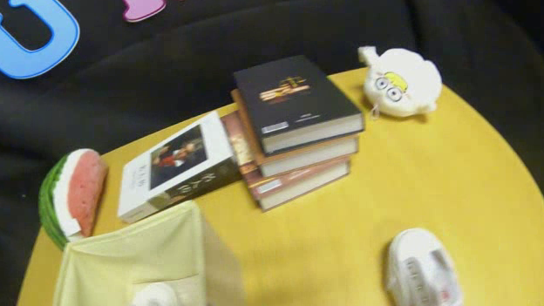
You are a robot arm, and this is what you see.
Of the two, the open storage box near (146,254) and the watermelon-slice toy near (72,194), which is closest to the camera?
open storage box

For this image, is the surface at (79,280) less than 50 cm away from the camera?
Yep.

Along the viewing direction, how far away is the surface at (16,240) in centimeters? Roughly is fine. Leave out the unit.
74

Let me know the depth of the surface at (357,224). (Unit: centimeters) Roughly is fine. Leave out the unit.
41

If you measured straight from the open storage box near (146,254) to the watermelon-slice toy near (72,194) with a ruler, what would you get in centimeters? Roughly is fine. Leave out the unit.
35

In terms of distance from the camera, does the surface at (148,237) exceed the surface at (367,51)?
Nope.

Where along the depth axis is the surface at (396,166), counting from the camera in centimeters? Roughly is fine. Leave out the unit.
48

